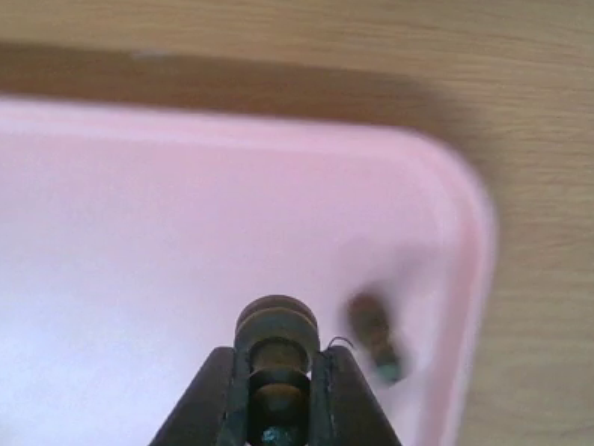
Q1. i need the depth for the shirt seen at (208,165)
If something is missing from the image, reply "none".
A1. none

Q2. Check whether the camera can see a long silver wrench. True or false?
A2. false

